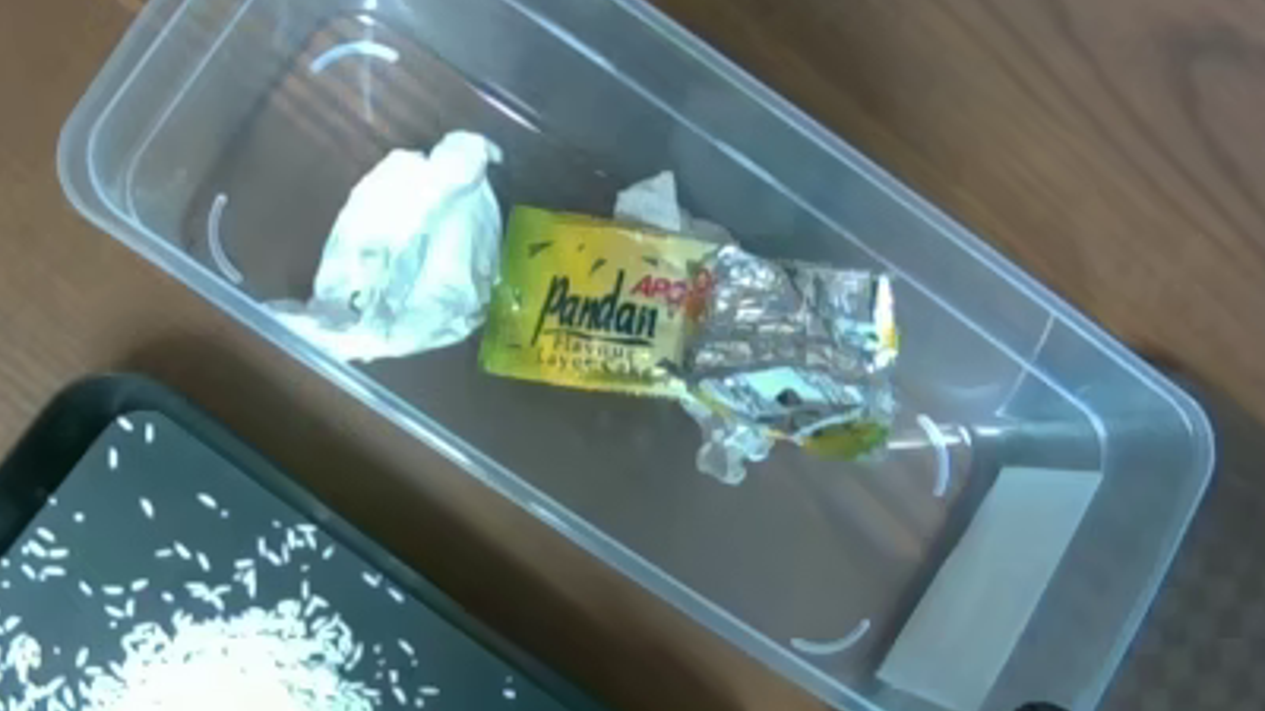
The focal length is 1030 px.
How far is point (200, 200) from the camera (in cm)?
35.5
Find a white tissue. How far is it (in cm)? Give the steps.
Pixel: (409, 254)
Opposite edges: (347, 203), (485, 303)
Size in pixels = sqrt((485 - 347)**2 + (303 - 203)**2) = 170 px
Real size ~ 5.5 cm
Distance = focal length * real size / size in pixels = 1030 * 5.5 / 170 = 33.3 cm
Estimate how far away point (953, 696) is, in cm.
32.9
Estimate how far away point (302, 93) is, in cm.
36.4
